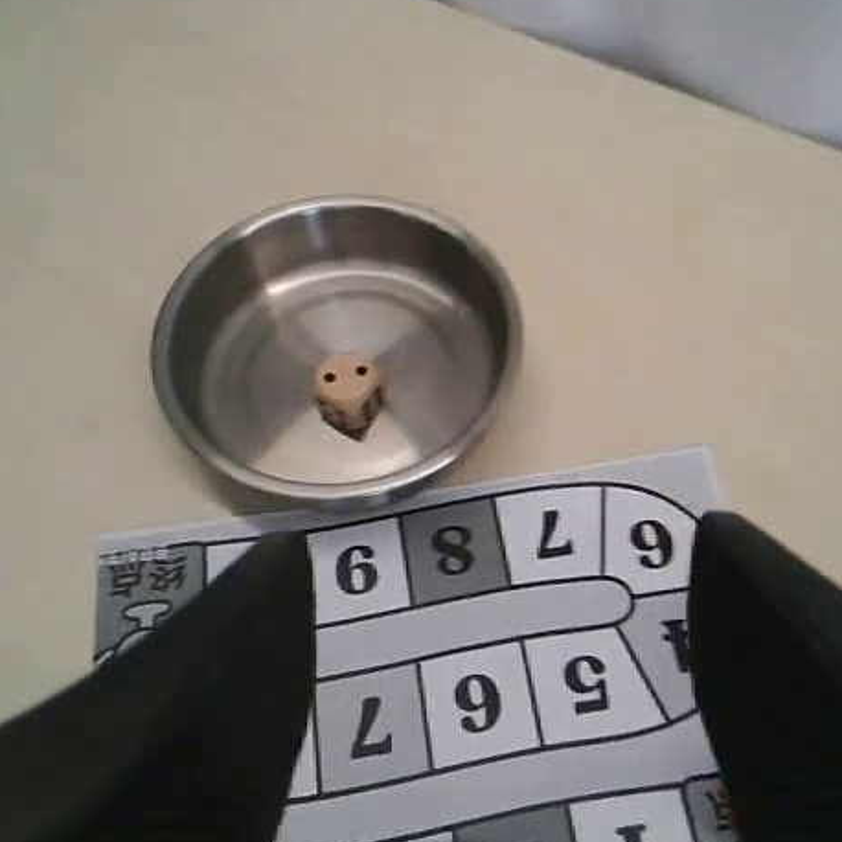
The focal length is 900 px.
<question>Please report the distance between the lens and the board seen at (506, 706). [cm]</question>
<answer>38.7 cm.</answer>
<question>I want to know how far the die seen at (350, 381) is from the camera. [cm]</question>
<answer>43.5 cm.</answer>
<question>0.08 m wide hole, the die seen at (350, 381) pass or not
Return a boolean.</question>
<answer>True</answer>
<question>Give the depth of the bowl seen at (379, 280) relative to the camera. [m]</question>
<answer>0.504 m.</answer>
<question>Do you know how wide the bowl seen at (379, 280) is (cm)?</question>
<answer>17.6 cm.</answer>
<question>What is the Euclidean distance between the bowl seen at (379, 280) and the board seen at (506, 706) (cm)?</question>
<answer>23.6 cm.</answer>
